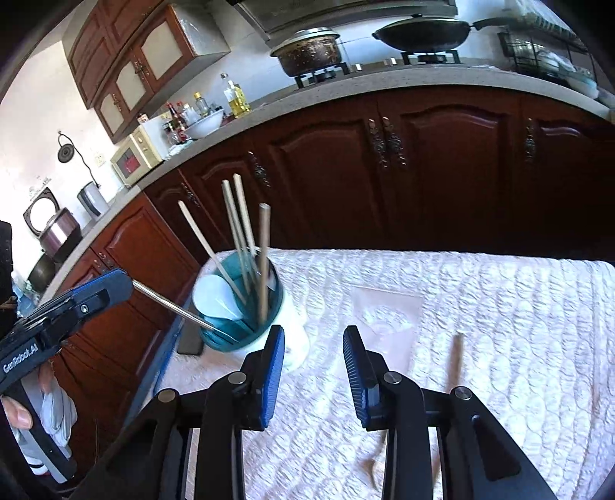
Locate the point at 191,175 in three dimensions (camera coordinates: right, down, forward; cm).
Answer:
(-48.6, -40.4, 82.8)

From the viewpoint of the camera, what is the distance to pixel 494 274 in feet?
0.776

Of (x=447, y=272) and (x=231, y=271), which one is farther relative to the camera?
(x=231, y=271)

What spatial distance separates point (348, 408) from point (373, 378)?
0.211 m

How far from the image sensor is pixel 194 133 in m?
0.714

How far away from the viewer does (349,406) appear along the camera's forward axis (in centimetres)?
24.9

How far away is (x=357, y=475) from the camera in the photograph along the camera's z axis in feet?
0.611

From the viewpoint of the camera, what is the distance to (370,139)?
0.546 m

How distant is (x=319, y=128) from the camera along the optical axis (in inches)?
22.38

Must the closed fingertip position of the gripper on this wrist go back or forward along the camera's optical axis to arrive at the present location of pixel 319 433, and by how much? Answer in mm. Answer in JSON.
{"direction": "forward", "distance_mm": 108}

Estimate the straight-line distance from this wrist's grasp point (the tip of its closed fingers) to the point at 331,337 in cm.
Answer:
20.2

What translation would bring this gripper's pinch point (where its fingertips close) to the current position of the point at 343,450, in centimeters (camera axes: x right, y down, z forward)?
(3.6, 16.4, 8.3)

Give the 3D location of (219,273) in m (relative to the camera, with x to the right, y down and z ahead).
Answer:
(-0.120, 0.000, 0.299)

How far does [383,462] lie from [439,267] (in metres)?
0.245

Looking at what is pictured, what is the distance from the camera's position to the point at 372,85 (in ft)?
1.353

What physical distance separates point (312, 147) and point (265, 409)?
68.9cm

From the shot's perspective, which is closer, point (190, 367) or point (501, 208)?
point (190, 367)

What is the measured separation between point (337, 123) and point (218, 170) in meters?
0.475

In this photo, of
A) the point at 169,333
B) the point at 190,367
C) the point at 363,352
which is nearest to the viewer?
the point at 363,352

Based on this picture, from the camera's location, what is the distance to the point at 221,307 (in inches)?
11.62

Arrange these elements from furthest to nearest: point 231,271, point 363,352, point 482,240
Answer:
point 482,240 > point 231,271 > point 363,352

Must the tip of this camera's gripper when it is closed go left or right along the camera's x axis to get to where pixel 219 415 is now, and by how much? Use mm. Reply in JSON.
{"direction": "left", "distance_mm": 29}

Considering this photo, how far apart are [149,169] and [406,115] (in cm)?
137.4

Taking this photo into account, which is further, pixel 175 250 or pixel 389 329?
pixel 175 250

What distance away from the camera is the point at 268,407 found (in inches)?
2.89

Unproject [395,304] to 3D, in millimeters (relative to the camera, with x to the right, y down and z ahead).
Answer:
(114, 41, 300)

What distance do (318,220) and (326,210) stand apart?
2.29 inches
